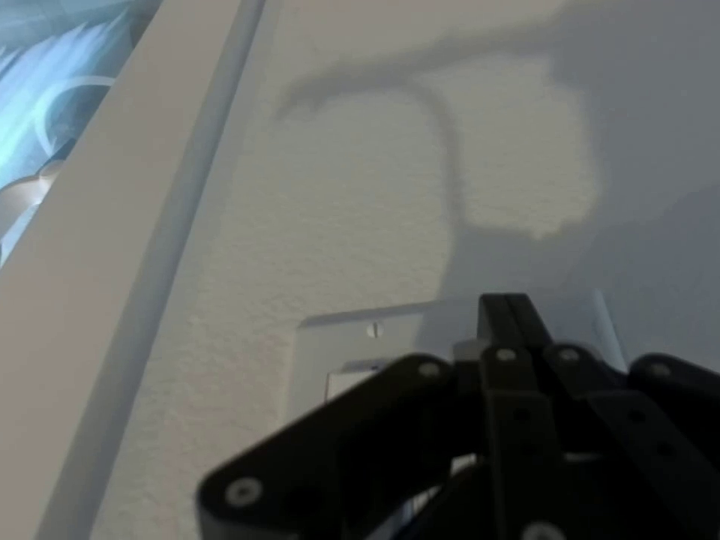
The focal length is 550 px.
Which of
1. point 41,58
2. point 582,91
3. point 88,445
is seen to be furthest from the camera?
point 41,58

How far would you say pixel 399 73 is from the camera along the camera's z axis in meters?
0.321

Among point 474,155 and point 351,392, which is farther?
point 474,155

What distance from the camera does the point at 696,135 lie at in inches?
9.00

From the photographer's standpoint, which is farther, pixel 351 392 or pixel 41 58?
pixel 41 58

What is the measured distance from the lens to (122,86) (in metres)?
0.363

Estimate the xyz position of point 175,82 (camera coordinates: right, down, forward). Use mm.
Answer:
(-112, -115, 348)

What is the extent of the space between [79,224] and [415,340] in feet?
0.587

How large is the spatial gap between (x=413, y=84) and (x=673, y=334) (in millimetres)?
200

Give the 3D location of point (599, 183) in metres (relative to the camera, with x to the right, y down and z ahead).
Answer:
(0.101, -0.037, 0.225)

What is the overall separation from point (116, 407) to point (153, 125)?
0.575ft

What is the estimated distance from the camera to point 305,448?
0.096 m

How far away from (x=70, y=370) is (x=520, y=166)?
201 mm

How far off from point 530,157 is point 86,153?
0.238 meters

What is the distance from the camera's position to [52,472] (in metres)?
0.185

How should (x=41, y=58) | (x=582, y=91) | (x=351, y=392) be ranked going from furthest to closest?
1. (x=41, y=58)
2. (x=582, y=91)
3. (x=351, y=392)

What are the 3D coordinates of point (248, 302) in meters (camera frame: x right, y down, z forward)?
(-0.045, 0.013, 0.230)

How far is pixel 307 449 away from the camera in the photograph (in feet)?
0.315

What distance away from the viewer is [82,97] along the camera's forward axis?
119.9 cm

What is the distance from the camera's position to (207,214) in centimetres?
27.6

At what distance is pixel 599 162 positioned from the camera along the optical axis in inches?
9.18

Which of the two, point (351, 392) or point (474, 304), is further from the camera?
point (474, 304)

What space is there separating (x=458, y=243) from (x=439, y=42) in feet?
0.556
